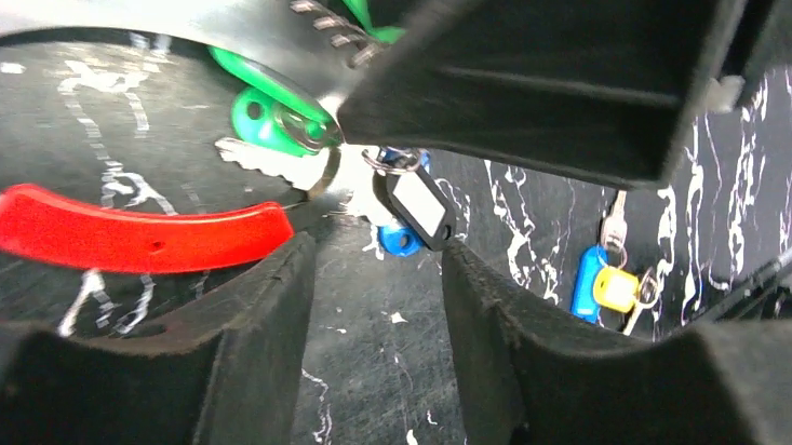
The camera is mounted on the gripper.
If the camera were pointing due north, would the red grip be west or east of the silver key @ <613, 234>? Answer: west
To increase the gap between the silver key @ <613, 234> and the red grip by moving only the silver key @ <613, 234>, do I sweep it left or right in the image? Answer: right
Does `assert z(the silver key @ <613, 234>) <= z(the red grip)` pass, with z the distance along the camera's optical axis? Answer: no
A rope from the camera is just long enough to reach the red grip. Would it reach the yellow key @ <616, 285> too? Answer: no
